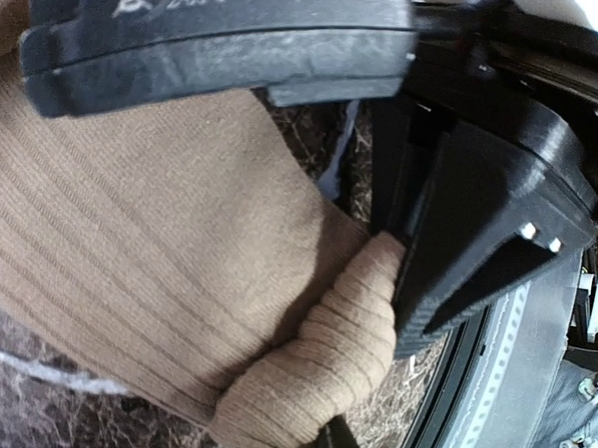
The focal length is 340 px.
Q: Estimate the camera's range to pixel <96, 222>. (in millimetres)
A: Close to 66 millimetres.
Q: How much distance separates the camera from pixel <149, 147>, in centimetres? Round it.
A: Around 7 centimetres.
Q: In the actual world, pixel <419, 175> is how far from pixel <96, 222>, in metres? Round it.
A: Looks like 0.08 metres.
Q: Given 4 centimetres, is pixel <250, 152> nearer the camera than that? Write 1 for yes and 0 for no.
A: 0
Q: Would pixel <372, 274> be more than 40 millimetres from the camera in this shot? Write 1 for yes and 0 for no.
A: 1
